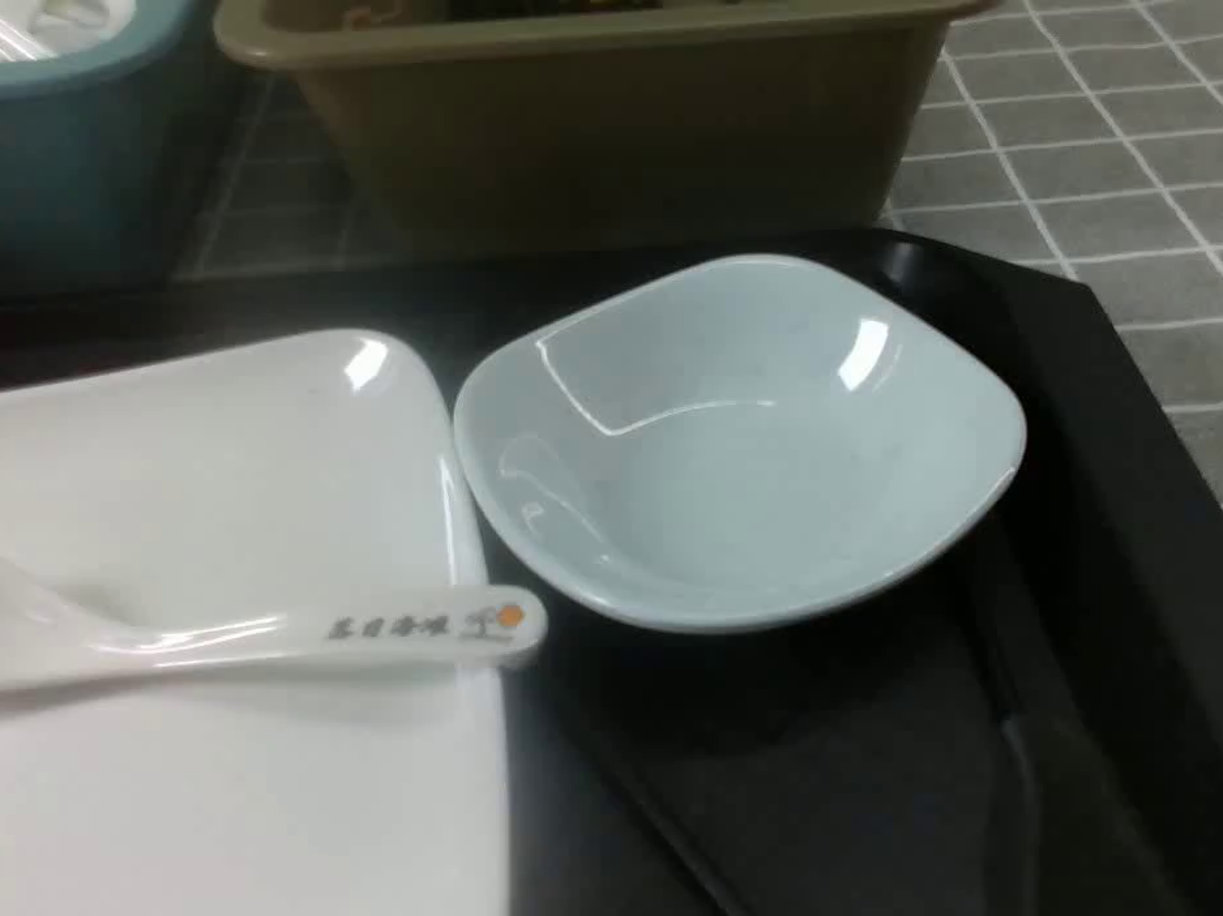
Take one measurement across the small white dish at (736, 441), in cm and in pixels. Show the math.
Physical span ≈ 12.7 cm
Edges: (503, 538), (971, 356)
Span in pixels = √((971 − 503)² + (538 − 356)²) = 502 px
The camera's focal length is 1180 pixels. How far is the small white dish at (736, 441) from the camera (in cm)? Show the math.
Depth = focal length × physical span ÷ span in pixels = 1180 × 12.7 ÷ 502 = 29.9 cm
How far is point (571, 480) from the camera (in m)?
0.31
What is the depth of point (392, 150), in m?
0.34
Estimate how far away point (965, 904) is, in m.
0.22
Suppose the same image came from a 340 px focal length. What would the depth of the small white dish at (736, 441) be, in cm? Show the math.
Depth = focal length × physical span ÷ span in pixels = 340 × 12.7 ÷ 502 = 8.6 cm
